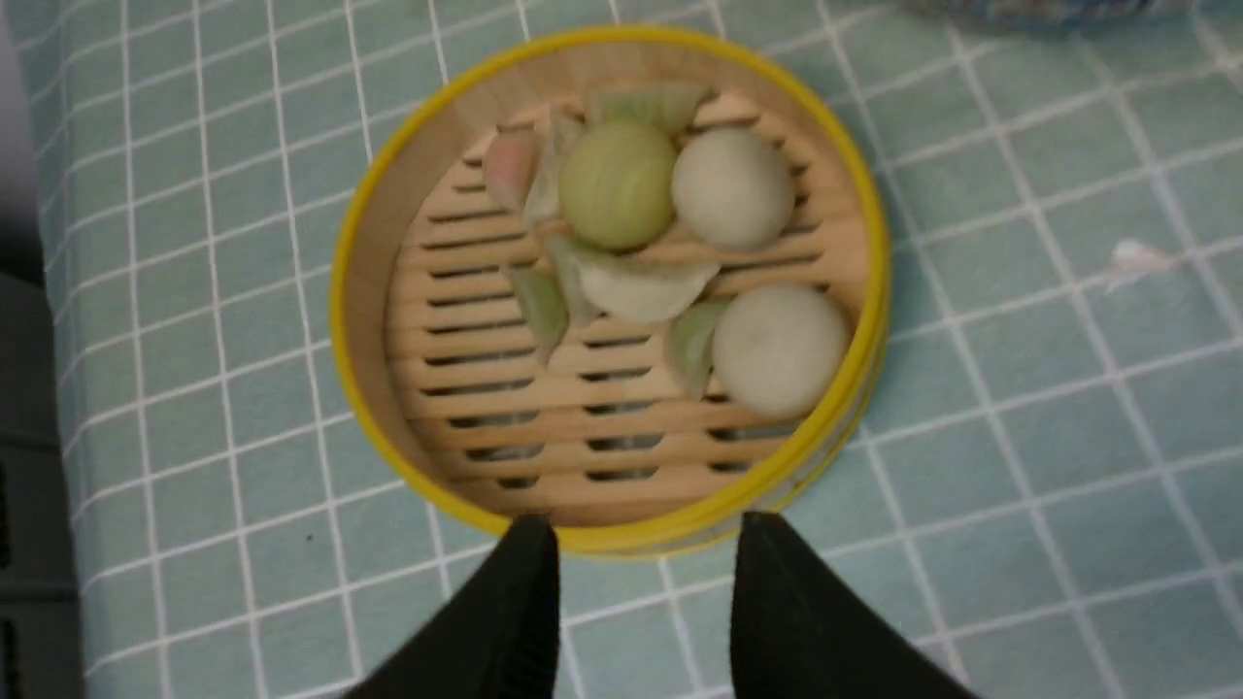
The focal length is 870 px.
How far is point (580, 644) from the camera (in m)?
0.353
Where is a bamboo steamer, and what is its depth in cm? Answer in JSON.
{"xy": [571, 440], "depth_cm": 35.3}
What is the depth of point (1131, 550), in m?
0.316
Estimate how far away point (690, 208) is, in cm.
33.5
